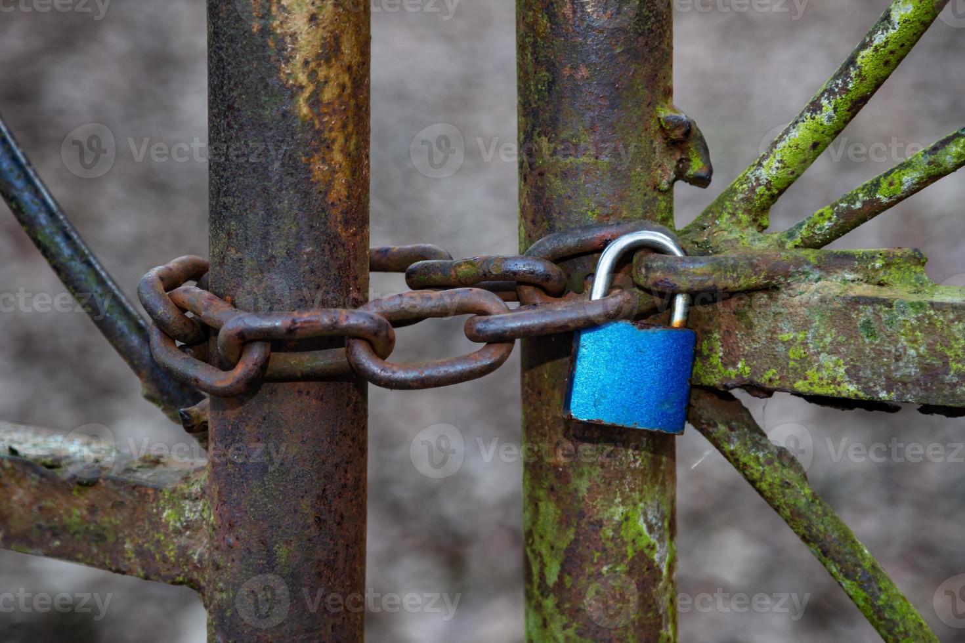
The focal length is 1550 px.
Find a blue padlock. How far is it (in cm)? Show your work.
Pixel: (632, 357)
Endpoints: (626, 427), (644, 230)
Span in pixels = sqrt((644 - 626)^2 + (427 - 230)^2) = 198 px
Physical span ≈ 6.7 cm
Distance from the camera = focal length * physical span / span in pixels = 1550 * 6.7 / 198 = 52.4 cm
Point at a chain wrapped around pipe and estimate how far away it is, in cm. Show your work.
Pixel: (369, 329)
Endpoints: (153, 348), (683, 267)
Span in pixels = sqrt((683 - 153)^2 + (348 - 267)^2) = 536 px
Physical span ≈ 17.4 cm
Distance from the camera = focal length * physical span / span in pixels = 1550 * 17.4 / 536 = 50.3 cm
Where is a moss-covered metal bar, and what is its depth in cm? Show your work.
Pixel: (775, 271)
Endpoints: (633, 274), (920, 265)
Span in pixels = sqrt((920 - 633)^2 + (274 - 265)^2) = 287 px
Physical span ≈ 9.8 cm
Distance from the camera = focal length * physical span / span in pixels = 1550 * 9.8 / 287 = 52.9 cm
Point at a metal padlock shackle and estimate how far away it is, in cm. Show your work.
Pixel: (639, 244)
Endpoints: (606, 247), (689, 297)
Span in pixels = sqrt((689 - 606)^2 + (297 - 247)^2) = 97 px
Physical span ≈ 3.3 cm
Distance from the camera = focal length * physical span / span in pixels = 1550 * 3.3 / 97 = 52.7 cm
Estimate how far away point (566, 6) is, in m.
0.53
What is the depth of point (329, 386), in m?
0.52
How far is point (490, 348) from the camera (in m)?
0.50
